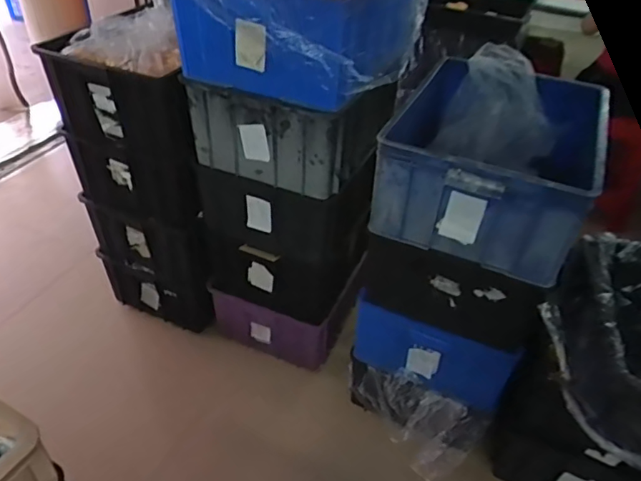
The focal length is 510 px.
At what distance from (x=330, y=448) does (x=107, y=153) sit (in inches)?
40.43

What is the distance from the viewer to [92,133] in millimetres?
1352

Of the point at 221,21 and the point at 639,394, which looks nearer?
the point at 639,394

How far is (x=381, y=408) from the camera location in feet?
4.622

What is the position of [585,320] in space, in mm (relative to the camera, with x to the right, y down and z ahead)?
(512, 154, 988)

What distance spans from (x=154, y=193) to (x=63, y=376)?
0.772 m

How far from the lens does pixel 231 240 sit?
1.392 metres

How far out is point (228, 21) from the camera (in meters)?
1.038

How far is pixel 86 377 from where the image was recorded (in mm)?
1703

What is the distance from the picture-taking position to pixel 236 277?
4.824ft

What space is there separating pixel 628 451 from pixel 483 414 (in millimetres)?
335

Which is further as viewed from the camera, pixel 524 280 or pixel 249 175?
pixel 249 175

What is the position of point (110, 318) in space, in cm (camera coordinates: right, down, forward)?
(-71.7, 26.8, 174.8)

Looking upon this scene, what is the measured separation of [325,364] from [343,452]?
0.283 meters

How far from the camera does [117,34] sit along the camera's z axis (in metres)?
1.324

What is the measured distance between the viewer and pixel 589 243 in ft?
3.551

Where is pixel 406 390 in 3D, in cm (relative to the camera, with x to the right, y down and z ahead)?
(22.5, 39.0, 133.3)

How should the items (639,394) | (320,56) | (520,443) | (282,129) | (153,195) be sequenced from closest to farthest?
(639,394) < (320,56) < (282,129) < (520,443) < (153,195)

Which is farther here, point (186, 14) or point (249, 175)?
point (249, 175)

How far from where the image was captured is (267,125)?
1.148 meters

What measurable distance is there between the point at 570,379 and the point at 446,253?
0.340m

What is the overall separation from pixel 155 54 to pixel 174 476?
50.13 inches

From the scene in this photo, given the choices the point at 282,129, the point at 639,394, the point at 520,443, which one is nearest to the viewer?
the point at 639,394
